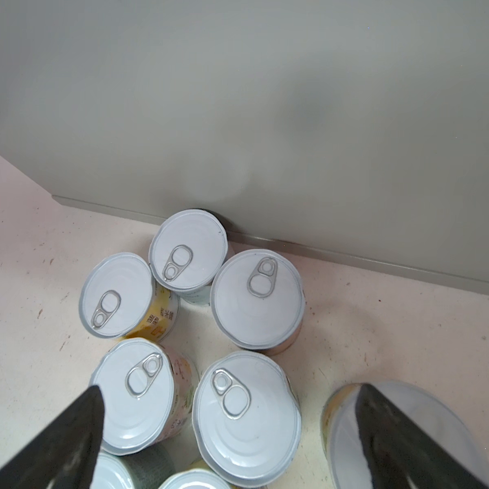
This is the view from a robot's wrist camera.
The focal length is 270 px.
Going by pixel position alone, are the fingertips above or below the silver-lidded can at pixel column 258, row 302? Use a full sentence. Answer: In the picture, the fingertips are below the silver-lidded can at pixel column 258, row 302.
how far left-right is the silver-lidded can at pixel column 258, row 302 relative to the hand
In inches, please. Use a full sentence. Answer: The lateral move that lines the hand up with the silver-lidded can at pixel column 258, row 302 is 1.1 inches right.
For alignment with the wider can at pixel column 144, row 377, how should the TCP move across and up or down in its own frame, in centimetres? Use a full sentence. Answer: The in-plane displacement from the gripper axis to the wider can at pixel column 144, row 377 amounts to 6.1 centimetres left and 9.7 centimetres down.
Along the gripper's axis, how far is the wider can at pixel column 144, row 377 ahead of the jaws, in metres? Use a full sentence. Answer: Measured along the approach axis, the fingertips are short of the wider can at pixel column 144, row 377 by 0.086 metres.
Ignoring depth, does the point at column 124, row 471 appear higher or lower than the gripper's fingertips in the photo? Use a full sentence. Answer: In the photo, the point at column 124, row 471 appears lower than the gripper's fingertips.
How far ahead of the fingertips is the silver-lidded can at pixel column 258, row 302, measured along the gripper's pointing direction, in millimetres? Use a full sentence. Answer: Along the gripper's pointing direction, the silver-lidded can at pixel column 258, row 302 lies ahead of the fingertips by 110 millimetres.
